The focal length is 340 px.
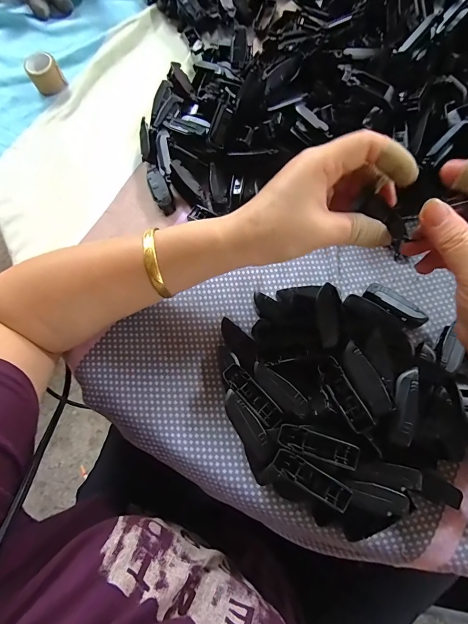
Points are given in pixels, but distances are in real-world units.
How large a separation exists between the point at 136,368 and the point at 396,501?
0.737 feet

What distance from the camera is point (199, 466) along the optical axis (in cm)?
27.6

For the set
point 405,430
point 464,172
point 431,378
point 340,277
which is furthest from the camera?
point 340,277

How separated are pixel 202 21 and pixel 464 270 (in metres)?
0.403

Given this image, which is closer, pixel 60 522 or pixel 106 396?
pixel 60 522

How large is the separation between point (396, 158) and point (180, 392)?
0.768 feet

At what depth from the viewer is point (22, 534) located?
0.209 meters

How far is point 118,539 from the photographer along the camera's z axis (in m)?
0.243

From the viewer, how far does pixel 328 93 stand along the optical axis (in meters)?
0.320

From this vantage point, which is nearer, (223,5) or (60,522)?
(60,522)

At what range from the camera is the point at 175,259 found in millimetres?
239

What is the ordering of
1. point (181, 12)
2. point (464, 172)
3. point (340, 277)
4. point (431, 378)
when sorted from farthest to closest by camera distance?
point (181, 12), point (340, 277), point (431, 378), point (464, 172)

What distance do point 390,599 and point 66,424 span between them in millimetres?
967

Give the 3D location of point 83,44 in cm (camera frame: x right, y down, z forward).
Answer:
(-18.2, -32.3, 41.6)

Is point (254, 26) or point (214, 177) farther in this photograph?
point (254, 26)

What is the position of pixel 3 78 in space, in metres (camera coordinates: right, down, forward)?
(-0.269, -0.273, 0.402)

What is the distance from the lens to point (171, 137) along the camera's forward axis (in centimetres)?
33.7

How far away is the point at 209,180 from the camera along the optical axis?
33.4 centimetres

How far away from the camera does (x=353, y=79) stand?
1.008 ft

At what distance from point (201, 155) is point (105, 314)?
0.616ft

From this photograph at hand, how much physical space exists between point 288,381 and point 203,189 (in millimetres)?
208

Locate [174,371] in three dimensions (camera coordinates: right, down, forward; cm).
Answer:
(-5.2, 5.2, 29.7)

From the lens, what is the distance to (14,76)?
403 millimetres
